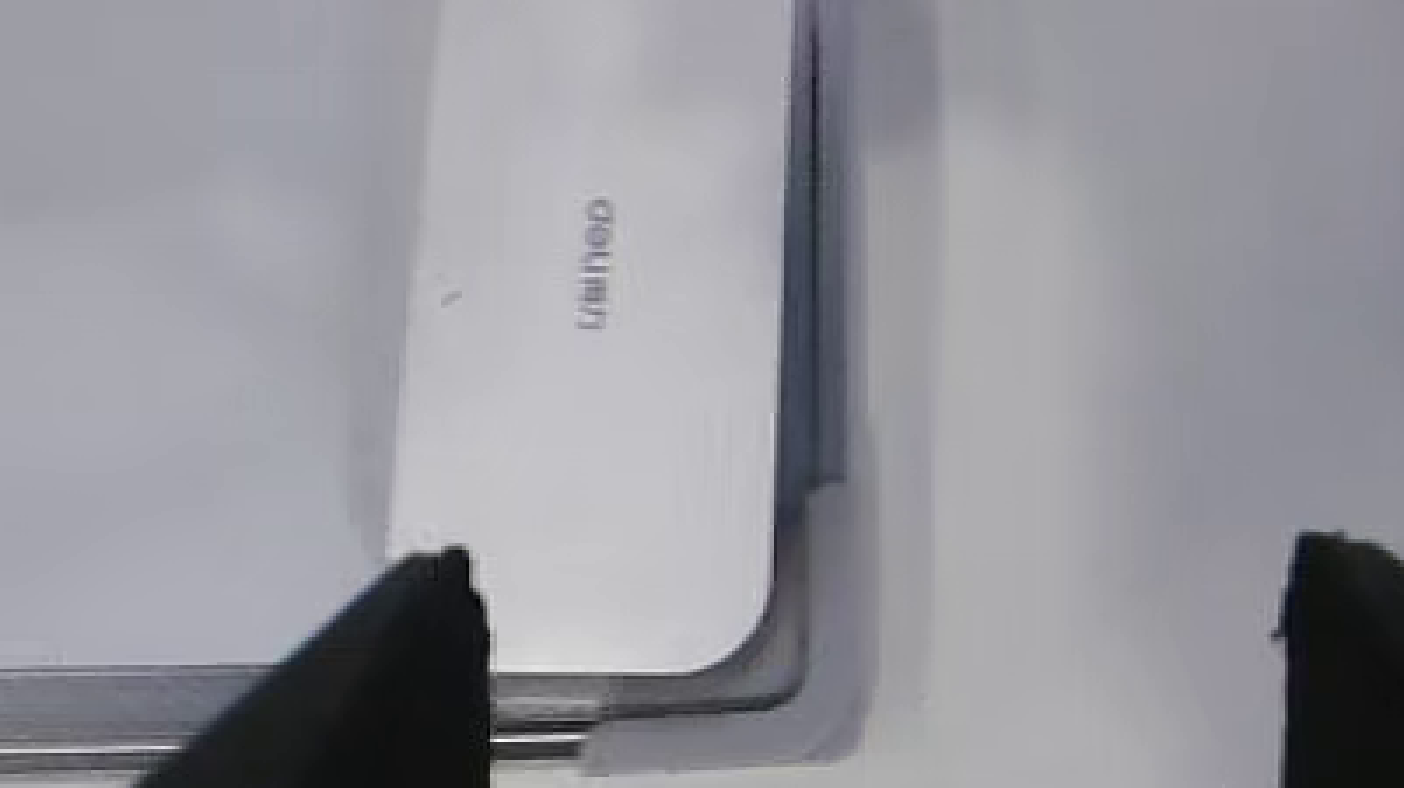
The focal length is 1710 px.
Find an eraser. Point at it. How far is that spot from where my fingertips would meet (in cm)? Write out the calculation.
Where the fingertips would meet: pixel (881, 653), depth ≈ 12.1 cm
Eraser: pixel (603, 295), depth ≈ 29.2 cm
Forward = object depth - fingertip depth = 29.2 - 12.1 = 17.1 cm
Right of the fingertips ≈ -4.9 cm
Down from the fingertips ≈ -2.5 cm
Total distance = sqrt(forward^2 + right^2 + down^2) = sqrt(17.1^2 + (-4.9)^2 + (-2.5)^2) = 18.0 cm
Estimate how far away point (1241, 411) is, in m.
0.326
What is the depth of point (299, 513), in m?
0.305
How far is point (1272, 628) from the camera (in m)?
0.316
